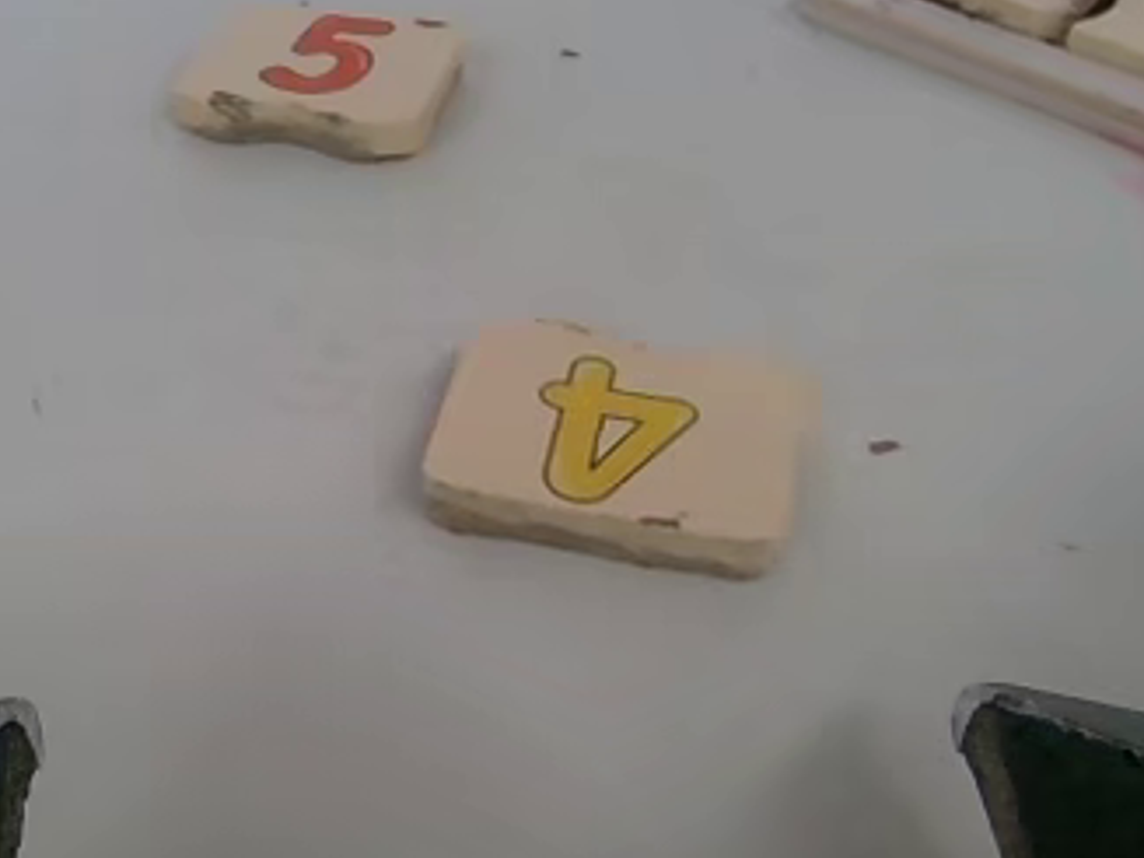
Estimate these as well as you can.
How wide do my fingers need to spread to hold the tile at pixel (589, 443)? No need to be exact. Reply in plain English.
The tile at pixel (589, 443) is approximately 35 mm in width.
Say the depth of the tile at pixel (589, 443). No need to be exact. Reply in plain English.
Along the camera's viewing axis, the tile at pixel (589, 443) is 133 mm out.
